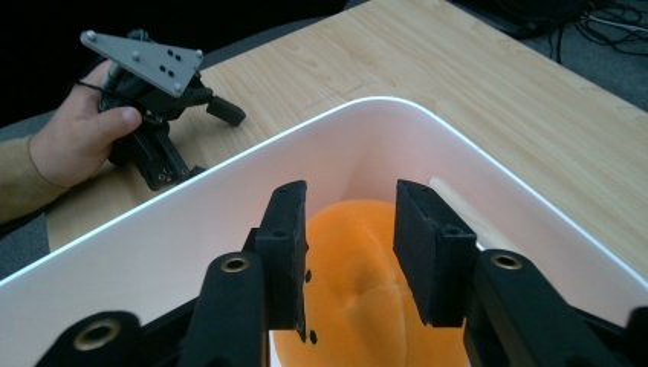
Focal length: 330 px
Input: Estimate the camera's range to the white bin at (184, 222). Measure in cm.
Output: 17.4 cm
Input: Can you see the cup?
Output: no
